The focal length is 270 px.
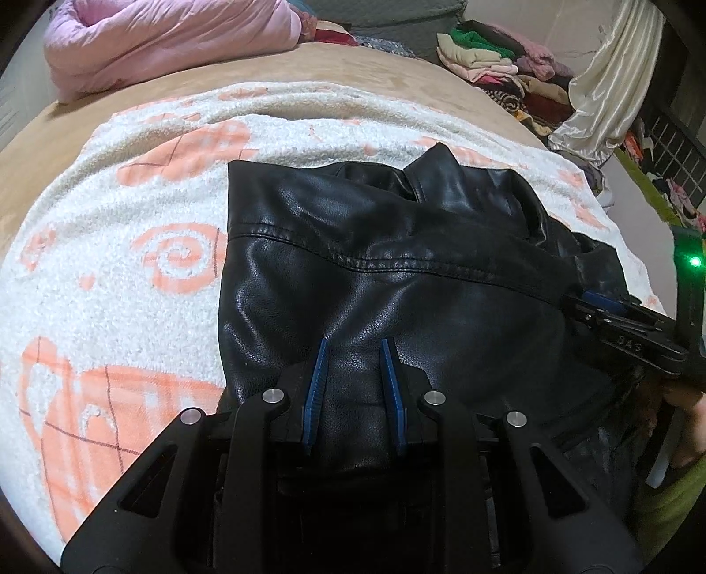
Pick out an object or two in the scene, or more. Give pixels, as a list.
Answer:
- satiny cream cloth (613, 93)
- nubby fleece blanket (110, 283)

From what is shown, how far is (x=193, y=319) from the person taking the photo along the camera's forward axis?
4.97 inches

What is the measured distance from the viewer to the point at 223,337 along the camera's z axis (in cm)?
11.2

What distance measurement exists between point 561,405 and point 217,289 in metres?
0.219

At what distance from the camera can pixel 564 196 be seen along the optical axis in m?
0.374

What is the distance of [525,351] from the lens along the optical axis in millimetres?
133

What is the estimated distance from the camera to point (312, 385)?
0.084m

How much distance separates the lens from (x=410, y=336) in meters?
0.124

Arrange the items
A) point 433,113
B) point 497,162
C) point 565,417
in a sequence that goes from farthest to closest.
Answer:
point 433,113 > point 497,162 > point 565,417

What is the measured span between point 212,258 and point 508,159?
467 mm

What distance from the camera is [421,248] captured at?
143mm

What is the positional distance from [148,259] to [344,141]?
0.215m

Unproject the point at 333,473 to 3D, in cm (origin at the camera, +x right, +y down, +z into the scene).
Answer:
(-0.7, 7.1, 8.2)

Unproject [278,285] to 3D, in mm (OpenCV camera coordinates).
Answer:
(-34, 2, 123)

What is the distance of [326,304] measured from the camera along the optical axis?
125 millimetres

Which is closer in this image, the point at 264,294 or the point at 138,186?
the point at 264,294

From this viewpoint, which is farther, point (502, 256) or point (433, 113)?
point (433, 113)

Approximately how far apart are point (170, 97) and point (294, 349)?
0.485 metres
